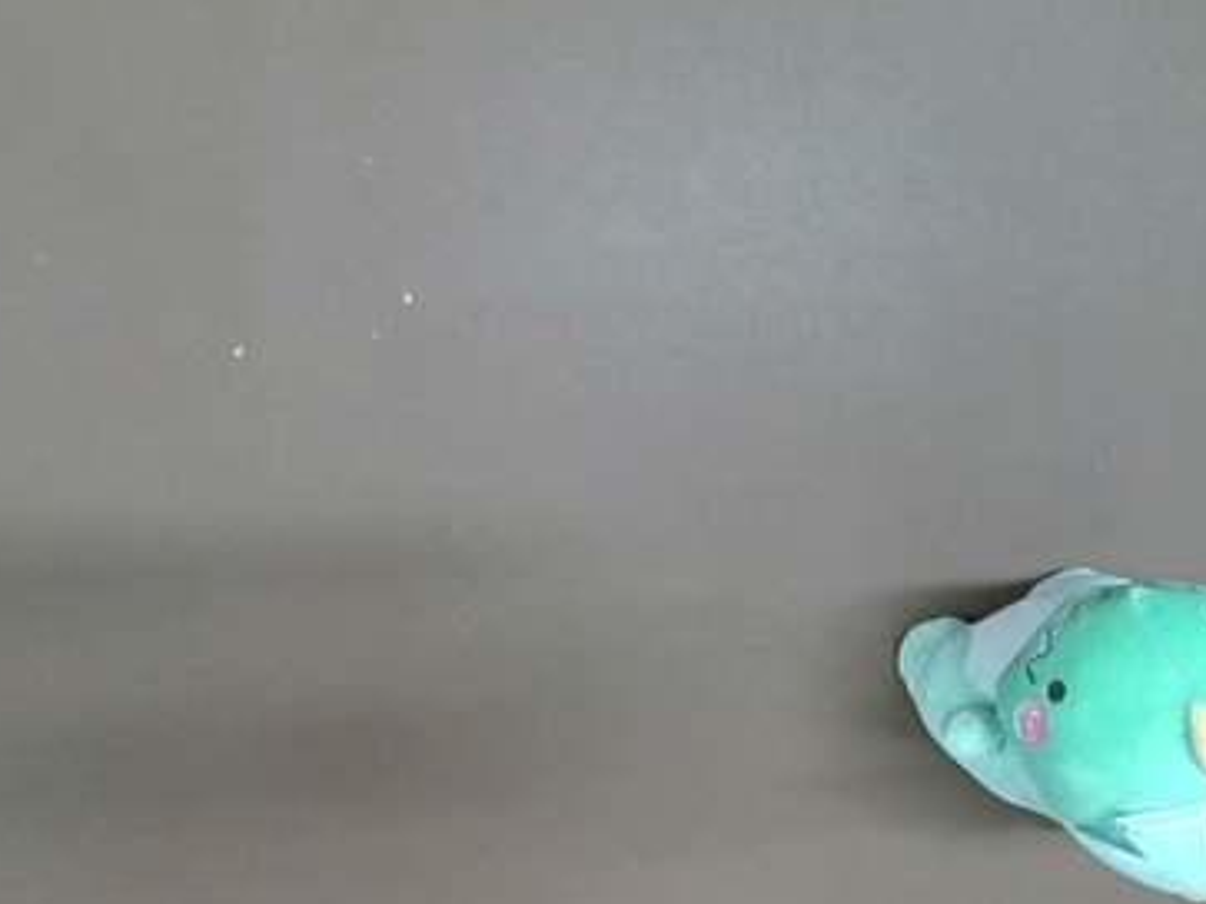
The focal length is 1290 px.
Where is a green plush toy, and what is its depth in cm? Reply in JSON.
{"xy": [1124, 709], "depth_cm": 43.8}
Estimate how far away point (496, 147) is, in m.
0.574
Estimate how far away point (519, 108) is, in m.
0.571
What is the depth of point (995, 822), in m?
0.624
